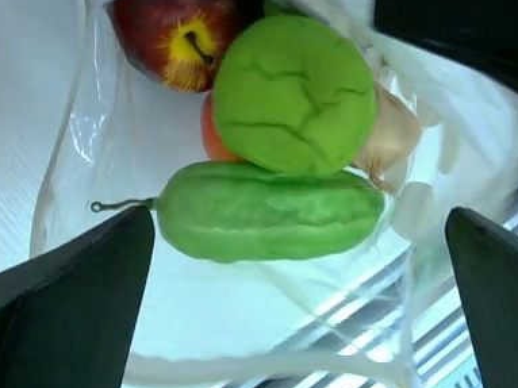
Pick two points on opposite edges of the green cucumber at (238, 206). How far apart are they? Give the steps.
Real size ≈ 4.2 cm
Opposite edges: (238, 162), (238, 260)
Apparent size = 260 - 162 = 98 px
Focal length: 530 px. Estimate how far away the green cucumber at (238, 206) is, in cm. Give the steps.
Distance from the camera = focal length * real size / apparent size = 530 * 4.2 / 98 = 22.7 cm
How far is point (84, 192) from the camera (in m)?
0.336
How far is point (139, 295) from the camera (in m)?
0.134
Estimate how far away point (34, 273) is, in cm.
9.4
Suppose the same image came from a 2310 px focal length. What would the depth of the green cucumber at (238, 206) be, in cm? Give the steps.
Distance from the camera = focal length * real size / apparent size = 2310 * 4.2 / 98 = 99.0 cm
